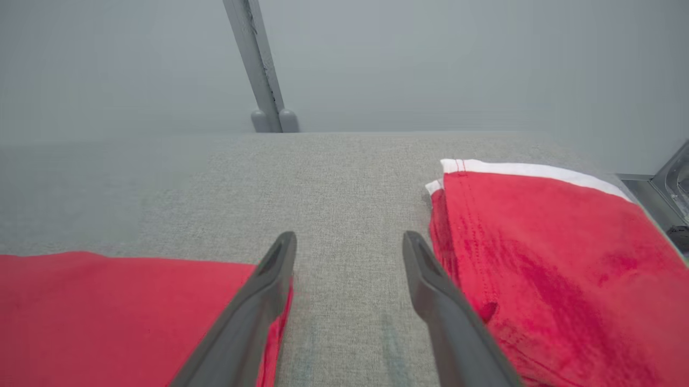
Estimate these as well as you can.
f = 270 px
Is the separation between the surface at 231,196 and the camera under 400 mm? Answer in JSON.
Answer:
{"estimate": true}
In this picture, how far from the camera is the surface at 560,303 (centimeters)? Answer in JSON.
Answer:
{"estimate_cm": 13.6}
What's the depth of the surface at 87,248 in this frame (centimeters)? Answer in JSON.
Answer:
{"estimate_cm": 21.6}
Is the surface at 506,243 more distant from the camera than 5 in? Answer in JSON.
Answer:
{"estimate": true}
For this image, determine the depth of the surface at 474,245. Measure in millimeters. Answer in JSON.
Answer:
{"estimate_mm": 163}
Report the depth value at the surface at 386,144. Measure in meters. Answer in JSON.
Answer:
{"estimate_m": 0.314}
